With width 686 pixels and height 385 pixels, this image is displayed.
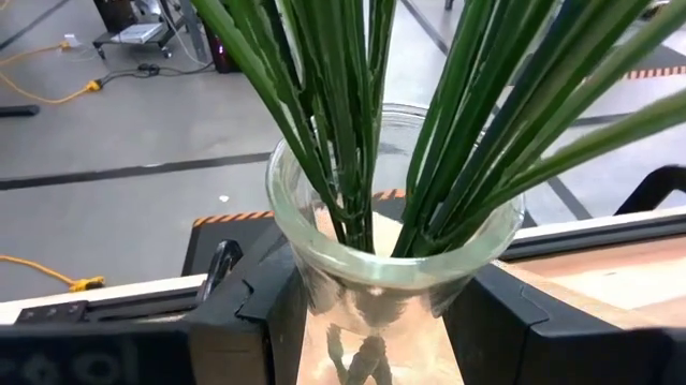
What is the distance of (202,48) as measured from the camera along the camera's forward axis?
8.515 feet

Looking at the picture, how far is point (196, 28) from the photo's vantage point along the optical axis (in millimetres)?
2525

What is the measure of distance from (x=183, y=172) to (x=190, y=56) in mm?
1392

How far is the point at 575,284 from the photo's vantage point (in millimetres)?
362

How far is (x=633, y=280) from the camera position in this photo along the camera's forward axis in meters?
0.362

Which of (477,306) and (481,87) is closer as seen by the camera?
(481,87)

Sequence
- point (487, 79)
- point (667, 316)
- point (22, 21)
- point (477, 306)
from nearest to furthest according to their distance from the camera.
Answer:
point (487, 79)
point (477, 306)
point (667, 316)
point (22, 21)

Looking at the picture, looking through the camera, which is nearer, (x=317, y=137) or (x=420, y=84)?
(x=317, y=137)

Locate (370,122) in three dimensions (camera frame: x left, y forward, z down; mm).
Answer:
(-6, 75, -15)

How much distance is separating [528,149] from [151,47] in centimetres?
335.2

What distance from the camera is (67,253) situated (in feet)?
4.683

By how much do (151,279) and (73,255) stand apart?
1.248ft

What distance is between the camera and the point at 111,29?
269.8 centimetres

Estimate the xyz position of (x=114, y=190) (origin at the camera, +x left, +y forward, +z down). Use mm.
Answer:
(1122, 1702, -10)

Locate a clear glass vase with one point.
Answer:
(387,269)

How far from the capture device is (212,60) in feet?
8.689

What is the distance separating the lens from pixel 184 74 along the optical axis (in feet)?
8.425
